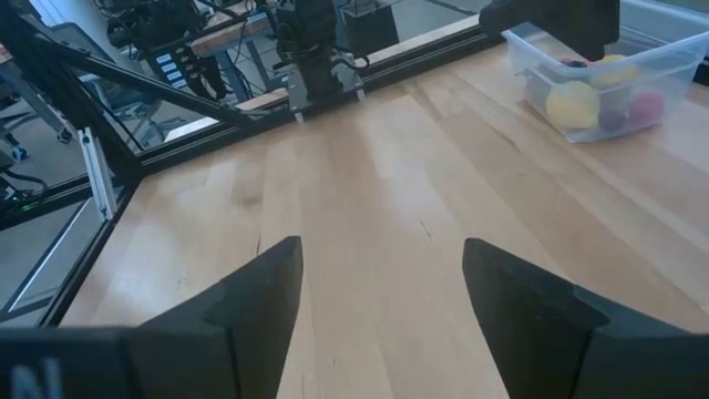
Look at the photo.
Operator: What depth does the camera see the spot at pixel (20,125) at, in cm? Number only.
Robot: 349.5
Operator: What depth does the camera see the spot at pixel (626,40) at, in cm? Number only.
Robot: 39.2
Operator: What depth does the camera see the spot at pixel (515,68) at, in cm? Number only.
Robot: 40.7
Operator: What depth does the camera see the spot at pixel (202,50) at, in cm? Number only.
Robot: 148.0
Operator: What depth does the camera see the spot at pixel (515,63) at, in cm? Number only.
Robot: 40.3
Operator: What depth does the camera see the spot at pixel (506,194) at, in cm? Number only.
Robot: 32.2
